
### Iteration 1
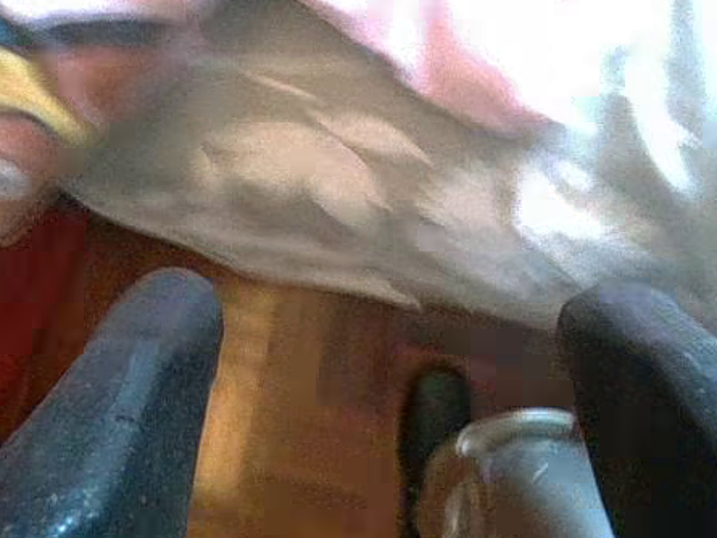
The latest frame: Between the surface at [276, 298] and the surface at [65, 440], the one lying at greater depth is the surface at [276, 298].

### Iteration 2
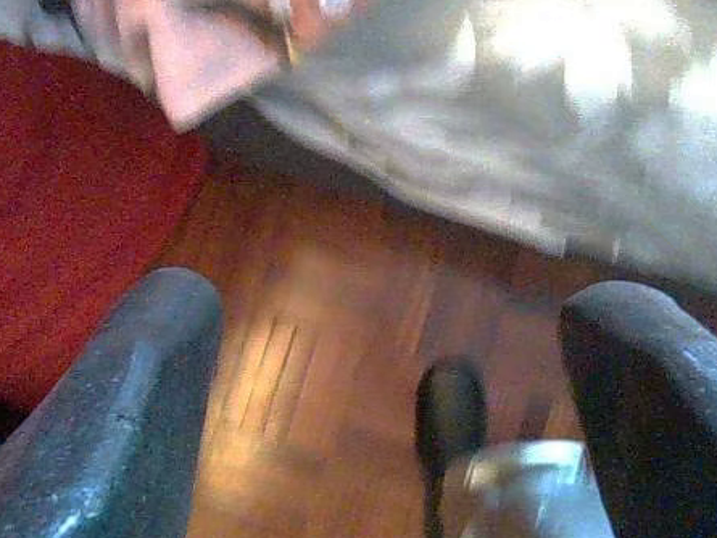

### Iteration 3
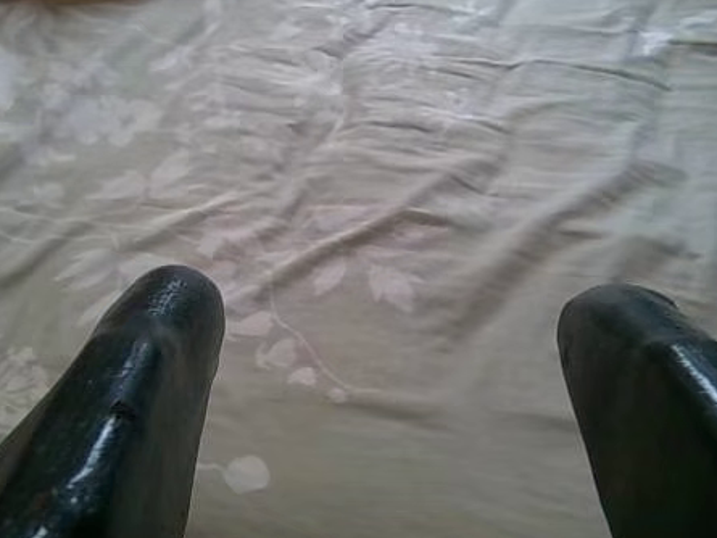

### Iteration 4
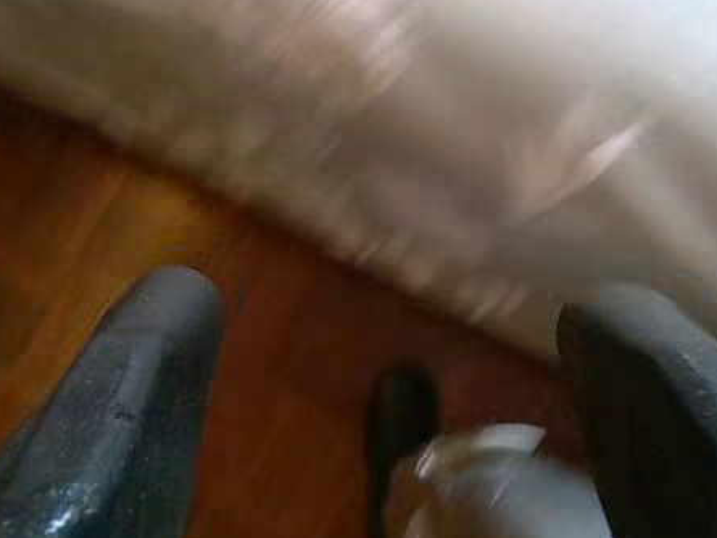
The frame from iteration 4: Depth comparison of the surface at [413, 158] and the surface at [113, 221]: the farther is the surface at [113, 221].

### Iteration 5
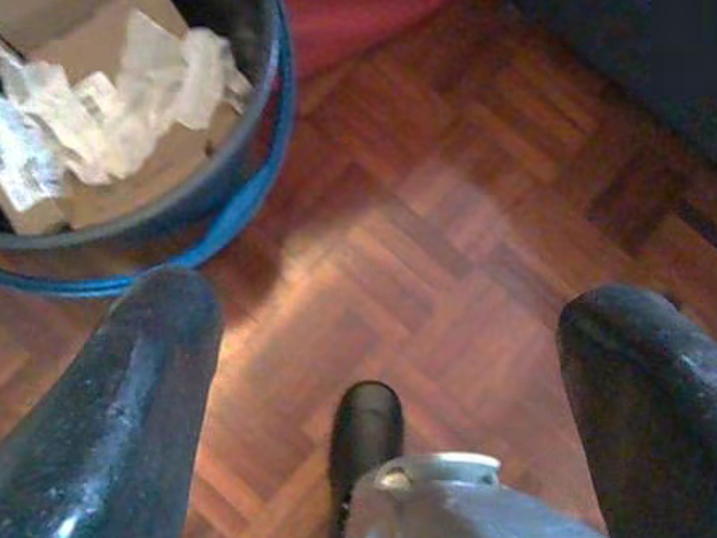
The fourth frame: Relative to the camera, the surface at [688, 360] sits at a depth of 0.072 meters.
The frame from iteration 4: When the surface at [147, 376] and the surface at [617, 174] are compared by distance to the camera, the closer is the surface at [147, 376].
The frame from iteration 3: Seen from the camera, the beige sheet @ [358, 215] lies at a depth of 0.459 meters.
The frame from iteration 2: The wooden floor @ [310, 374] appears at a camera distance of 0.672 meters.
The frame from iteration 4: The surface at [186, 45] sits 0.298 meters from the camera.
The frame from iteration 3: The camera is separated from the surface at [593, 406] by 0.093 meters.
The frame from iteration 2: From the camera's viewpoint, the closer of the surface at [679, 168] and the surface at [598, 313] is the surface at [598, 313].
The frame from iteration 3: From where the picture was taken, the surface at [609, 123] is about 0.554 meters away.
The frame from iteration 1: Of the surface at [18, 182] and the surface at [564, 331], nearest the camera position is the surface at [564, 331].
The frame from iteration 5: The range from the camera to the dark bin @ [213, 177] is 0.428 meters.
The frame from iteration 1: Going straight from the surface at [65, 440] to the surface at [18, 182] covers 0.198 meters.
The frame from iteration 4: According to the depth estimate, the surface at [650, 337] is 0.078 meters from the camera.
